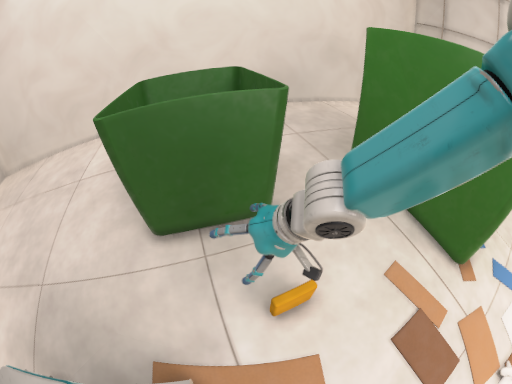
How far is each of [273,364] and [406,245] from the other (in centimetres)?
51.7

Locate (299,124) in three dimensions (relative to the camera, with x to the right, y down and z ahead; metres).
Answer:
(0.267, -0.415, 1.216)

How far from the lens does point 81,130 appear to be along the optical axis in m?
1.115

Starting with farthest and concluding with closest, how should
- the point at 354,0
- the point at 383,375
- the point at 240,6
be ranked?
the point at 354,0 → the point at 240,6 → the point at 383,375

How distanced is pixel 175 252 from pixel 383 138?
54.6 cm

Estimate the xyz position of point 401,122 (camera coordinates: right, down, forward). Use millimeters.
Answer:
(117, -56, 133)

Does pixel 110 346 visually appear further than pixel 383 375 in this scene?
Yes

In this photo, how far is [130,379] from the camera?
0.254m

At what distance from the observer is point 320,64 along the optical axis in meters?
1.466

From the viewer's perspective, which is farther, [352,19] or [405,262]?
[352,19]

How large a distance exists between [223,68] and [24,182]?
5.175ft

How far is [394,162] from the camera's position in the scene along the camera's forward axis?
0.130 meters

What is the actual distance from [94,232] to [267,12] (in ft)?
5.353

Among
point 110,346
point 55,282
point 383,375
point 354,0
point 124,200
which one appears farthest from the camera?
point 354,0

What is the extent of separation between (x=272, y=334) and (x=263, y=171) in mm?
383

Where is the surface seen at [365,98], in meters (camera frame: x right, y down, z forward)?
(0.436, -0.372, 0.692)

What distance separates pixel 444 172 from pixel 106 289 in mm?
679

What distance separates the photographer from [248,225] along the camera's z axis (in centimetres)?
30.6

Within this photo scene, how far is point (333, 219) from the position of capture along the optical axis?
18.0 centimetres

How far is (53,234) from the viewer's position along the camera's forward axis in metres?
0.531

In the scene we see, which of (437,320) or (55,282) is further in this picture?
(55,282)

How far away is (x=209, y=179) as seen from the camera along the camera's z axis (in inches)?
19.06

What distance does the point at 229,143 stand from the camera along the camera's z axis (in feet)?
1.431
